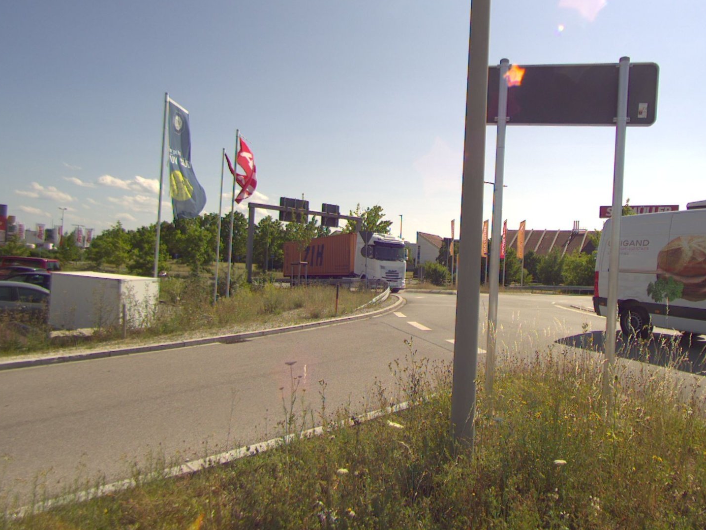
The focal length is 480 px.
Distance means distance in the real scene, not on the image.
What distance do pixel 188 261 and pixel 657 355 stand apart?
87.8 feet

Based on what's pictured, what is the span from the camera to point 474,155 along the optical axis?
3050 millimetres

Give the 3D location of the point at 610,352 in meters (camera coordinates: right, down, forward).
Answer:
(4.23, 1.38, 7.67)

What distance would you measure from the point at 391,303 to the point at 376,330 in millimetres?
6073

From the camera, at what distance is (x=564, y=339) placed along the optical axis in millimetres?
9176

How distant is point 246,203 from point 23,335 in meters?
32.8

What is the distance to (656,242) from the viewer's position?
9.44 meters

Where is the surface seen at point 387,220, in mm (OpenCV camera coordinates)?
(4912, -6013, 67765)

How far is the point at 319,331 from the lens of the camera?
389 inches

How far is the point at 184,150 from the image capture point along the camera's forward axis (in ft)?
60.6

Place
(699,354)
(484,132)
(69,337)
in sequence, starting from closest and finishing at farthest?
(484,132), (699,354), (69,337)

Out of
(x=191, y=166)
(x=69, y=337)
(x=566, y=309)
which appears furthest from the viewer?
(x=191, y=166)

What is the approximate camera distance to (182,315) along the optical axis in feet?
39.7

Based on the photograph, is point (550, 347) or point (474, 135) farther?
point (550, 347)

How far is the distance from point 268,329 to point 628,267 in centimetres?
774

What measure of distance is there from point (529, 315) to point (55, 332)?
11491mm

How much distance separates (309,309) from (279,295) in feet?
11.2

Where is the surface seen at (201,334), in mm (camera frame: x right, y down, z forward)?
(-2653, 1179, 8822)

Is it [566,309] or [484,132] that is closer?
[484,132]

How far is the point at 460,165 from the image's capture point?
10.1 feet

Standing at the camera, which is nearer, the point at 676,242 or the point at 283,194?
the point at 676,242

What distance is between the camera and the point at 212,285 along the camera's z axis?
81.9 ft

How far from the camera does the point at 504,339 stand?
8881 mm
